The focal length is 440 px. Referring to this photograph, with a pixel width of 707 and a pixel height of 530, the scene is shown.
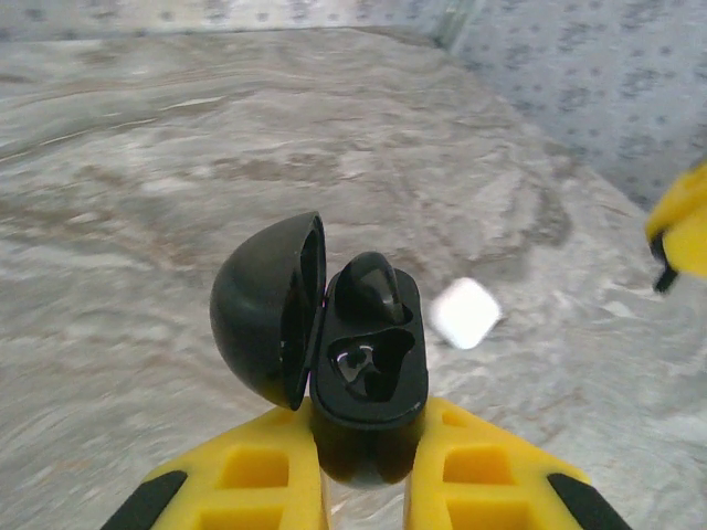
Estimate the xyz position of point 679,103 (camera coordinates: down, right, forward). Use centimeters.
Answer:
(-21.7, 42.8, 57.1)

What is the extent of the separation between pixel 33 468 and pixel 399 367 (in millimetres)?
207

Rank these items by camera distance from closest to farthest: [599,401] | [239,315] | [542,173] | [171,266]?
[239,315] → [171,266] → [599,401] → [542,173]

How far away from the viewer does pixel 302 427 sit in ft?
0.241

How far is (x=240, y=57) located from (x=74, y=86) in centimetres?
17.4

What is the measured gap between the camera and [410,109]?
525 millimetres

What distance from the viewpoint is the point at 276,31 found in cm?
53.6

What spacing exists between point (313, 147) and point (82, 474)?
312 millimetres

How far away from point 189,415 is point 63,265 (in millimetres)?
122

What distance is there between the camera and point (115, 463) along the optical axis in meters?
0.206

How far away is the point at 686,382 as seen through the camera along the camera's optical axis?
1.272ft

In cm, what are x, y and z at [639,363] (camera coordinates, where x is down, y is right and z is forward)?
(8.7, 24.9, 38.2)

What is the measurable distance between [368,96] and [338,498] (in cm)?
42.9

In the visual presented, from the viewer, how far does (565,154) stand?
0.601 m

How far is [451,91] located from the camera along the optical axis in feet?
1.970

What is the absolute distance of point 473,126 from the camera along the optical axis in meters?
0.555

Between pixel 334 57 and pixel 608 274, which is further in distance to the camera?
pixel 334 57

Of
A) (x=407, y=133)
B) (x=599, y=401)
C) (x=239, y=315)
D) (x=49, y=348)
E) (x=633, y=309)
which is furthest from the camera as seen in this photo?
(x=407, y=133)

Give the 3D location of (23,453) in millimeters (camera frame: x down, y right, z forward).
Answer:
(86, -154, 197)

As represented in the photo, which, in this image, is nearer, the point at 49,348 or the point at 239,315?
the point at 239,315

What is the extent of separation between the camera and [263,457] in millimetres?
68

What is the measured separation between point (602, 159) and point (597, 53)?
152 millimetres

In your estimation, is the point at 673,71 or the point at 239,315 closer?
the point at 239,315
